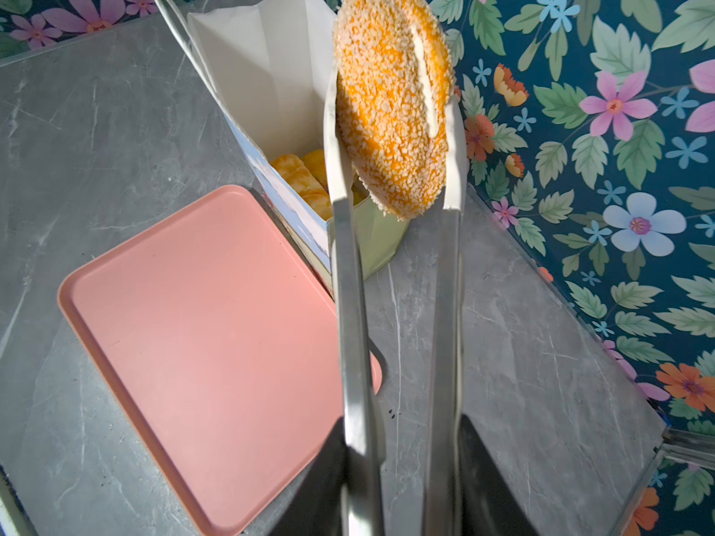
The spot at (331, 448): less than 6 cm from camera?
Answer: no
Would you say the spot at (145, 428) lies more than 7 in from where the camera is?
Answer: yes
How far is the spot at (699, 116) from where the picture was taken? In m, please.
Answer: I'd estimate 0.25 m.
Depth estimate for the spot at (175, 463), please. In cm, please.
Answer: Looks like 41 cm.
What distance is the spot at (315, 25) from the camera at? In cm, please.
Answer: About 28 cm.
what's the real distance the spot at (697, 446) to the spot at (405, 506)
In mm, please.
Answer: Around 480 mm.
